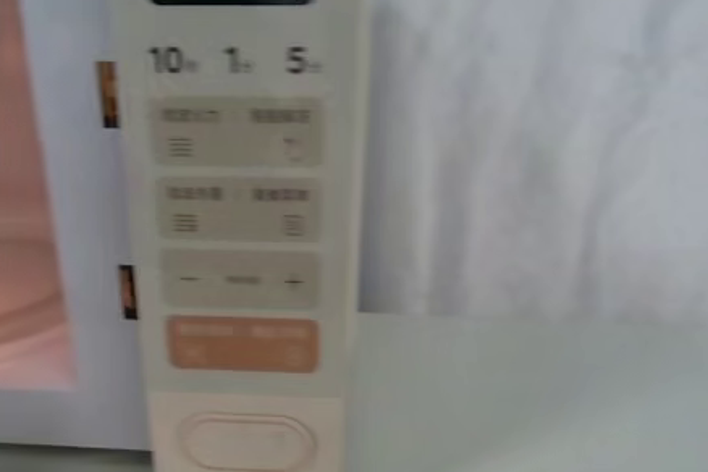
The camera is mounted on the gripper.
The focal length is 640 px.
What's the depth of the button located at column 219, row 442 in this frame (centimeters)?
Approx. 26.6 cm.

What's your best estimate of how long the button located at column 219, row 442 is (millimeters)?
Approx. 57 mm.

